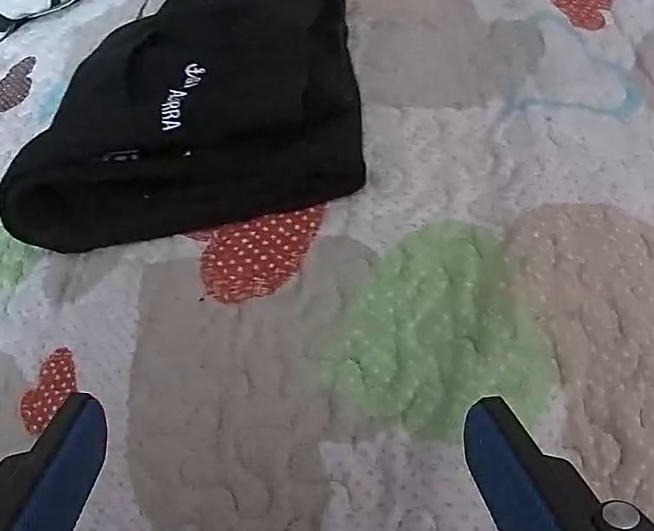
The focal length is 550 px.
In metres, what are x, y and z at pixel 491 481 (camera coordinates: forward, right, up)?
(0.099, 0.033, -0.043)

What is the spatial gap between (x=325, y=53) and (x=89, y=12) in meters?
0.372

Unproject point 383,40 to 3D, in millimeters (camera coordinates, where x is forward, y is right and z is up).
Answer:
(321, 37, 141)

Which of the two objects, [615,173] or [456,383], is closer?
[456,383]

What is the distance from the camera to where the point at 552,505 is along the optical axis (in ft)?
0.250

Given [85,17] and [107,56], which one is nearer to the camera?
[107,56]

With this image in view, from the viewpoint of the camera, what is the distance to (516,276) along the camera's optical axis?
20.1cm

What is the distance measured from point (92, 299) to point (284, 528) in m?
0.154

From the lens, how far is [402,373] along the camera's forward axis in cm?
19.5

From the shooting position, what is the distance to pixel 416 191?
245mm

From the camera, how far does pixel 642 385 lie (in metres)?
0.168

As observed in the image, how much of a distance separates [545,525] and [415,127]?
0.225m

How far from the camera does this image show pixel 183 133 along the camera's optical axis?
0.236 meters

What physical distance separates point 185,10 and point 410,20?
145 mm

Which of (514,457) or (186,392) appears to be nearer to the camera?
(514,457)

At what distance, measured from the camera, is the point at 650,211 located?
20.6cm

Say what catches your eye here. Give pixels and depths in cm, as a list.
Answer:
- quilt (470, 351): 19.1 cm

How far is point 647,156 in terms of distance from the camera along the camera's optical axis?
226mm
